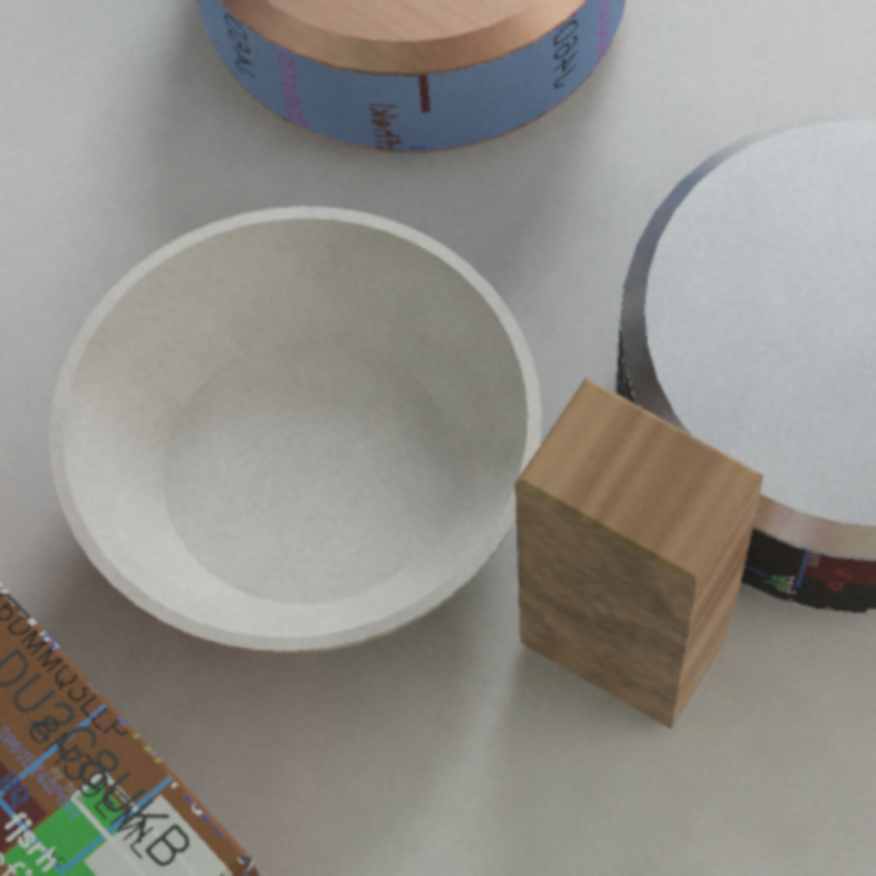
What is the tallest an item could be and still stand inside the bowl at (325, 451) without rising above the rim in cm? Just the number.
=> 2.1
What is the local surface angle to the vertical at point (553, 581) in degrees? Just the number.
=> 0
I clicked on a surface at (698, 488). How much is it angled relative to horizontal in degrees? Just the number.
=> 0
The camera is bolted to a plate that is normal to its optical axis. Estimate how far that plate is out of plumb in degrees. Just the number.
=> 66
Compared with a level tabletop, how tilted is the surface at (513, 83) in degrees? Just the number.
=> 90
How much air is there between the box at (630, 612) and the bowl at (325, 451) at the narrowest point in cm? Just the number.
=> 0.7
